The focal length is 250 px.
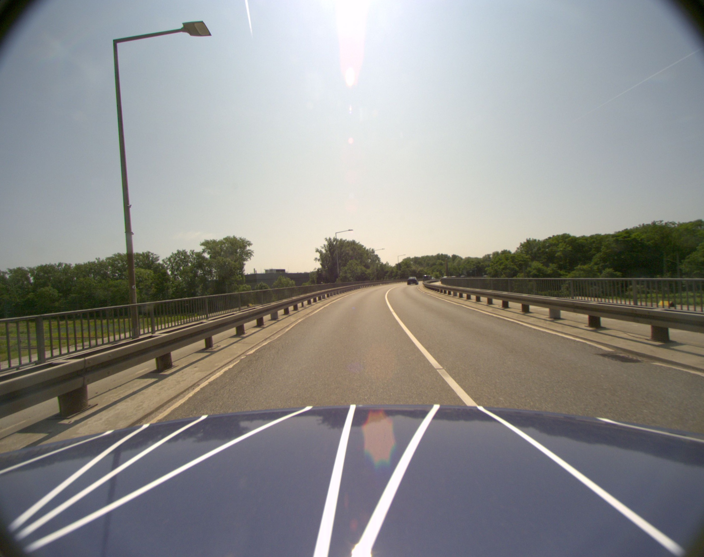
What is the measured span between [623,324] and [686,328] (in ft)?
3.36

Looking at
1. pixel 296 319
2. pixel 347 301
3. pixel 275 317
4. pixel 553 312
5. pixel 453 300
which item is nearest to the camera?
pixel 553 312

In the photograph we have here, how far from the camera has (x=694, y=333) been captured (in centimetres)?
410

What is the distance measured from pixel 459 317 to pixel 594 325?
13.3 ft

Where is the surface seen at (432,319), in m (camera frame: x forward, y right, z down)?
(9.46, 3.03, 1.45)

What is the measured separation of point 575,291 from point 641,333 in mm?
4704

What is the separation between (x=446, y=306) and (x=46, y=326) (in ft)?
45.5

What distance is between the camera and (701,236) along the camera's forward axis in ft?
261

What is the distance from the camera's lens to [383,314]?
437 inches

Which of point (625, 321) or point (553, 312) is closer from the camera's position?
point (625, 321)

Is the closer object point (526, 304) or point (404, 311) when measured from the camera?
point (526, 304)

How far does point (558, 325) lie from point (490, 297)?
3.67m

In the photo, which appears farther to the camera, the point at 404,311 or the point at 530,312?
the point at 404,311

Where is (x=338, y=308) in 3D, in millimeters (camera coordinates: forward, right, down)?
(13780, -858, 1539)

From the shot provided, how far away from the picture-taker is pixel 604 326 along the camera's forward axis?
22.1ft

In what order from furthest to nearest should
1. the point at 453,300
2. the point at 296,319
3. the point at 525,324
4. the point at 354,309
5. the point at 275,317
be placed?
the point at 453,300 → the point at 354,309 → the point at 296,319 → the point at 275,317 → the point at 525,324

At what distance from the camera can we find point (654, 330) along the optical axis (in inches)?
181

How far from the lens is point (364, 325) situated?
28.5 feet

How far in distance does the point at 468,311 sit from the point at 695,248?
117 meters

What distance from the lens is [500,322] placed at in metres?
8.45

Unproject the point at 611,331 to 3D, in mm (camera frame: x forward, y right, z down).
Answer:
(6193, 6474, 1263)

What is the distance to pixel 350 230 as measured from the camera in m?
36.3

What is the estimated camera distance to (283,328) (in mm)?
8399
